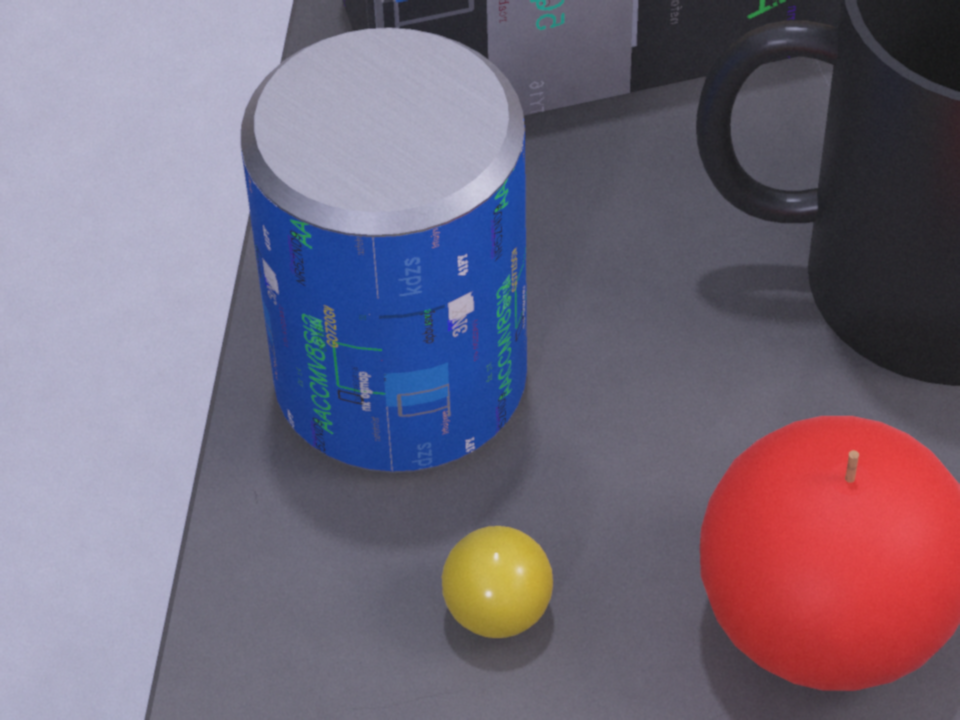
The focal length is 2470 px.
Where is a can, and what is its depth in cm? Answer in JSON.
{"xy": [390, 245], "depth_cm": 62.2}
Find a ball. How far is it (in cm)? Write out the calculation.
Location: (497, 582)
Edges: (497, 526), (497, 637)
Apparent span = 637 - 526 = 111 px
True span ≈ 2.9 cm
Depth = focal length × true span / apparent span = 2470 × 2.9 / 111 = 64.5 cm
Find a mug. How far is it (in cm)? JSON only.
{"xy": [867, 175], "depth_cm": 67.4}
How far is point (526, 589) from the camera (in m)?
0.649
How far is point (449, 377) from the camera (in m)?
0.670
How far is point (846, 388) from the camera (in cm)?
71.9
